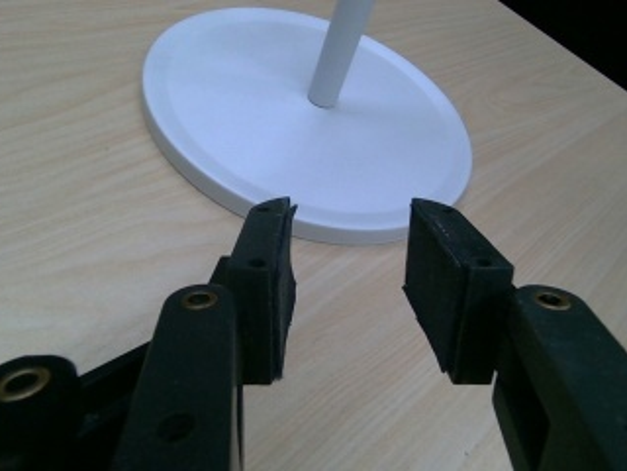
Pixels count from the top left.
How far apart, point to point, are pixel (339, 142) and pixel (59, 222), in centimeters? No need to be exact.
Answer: Somewhere around 15 centimeters.
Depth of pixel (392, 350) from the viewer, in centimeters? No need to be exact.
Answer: 19 centimeters, roughly.
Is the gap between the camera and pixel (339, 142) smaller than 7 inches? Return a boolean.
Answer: false
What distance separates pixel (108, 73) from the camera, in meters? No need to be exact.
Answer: 0.24 meters.
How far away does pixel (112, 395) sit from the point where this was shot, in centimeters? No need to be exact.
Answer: It's about 7 centimeters away.
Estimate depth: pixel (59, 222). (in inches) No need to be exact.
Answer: Around 7 inches.
